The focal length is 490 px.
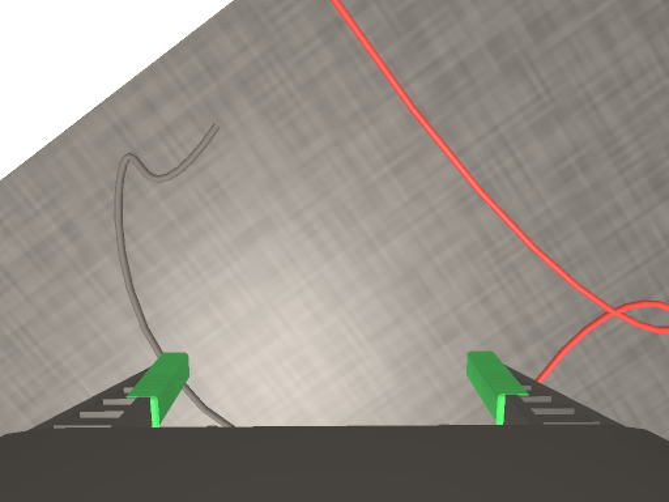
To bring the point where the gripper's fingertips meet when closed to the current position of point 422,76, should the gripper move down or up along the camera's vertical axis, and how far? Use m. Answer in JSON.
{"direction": "up", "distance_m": 0.111}

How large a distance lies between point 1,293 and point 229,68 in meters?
0.153

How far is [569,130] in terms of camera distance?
23.1 centimetres

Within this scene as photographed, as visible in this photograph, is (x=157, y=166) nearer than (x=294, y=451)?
No

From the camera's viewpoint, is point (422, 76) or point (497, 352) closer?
point (422, 76)

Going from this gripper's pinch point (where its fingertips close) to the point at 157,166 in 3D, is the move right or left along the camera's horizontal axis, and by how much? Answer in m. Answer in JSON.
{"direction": "left", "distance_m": 0.081}

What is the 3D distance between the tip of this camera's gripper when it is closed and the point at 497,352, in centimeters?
14.4

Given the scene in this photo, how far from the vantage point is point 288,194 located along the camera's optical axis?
23.2 centimetres

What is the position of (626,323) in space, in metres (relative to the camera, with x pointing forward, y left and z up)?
(0.248, -0.148, -0.037)

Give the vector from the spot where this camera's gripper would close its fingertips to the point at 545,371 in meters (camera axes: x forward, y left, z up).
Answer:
(0.114, -0.108, -0.030)

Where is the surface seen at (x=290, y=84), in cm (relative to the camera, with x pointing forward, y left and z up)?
(22.4, 2.0, 7.6)

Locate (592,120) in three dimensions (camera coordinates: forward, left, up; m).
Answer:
(0.230, -0.121, 0.061)

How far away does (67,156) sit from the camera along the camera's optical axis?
0.743 feet

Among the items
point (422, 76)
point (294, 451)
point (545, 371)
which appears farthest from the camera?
point (545, 371)

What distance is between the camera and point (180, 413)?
0.819ft

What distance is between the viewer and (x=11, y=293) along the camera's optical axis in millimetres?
237

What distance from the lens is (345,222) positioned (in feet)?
0.772

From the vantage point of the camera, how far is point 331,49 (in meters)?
0.222

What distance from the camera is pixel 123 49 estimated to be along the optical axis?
0.220 meters

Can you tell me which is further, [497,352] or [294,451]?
[497,352]

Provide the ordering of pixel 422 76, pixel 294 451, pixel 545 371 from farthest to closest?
pixel 545 371 → pixel 422 76 → pixel 294 451

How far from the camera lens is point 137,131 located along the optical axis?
0.740 ft

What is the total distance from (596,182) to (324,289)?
140 millimetres

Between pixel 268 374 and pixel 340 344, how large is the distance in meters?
0.039

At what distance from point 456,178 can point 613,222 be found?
0.265ft

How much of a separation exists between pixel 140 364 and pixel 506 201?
0.644ft

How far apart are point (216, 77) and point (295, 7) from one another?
0.047m
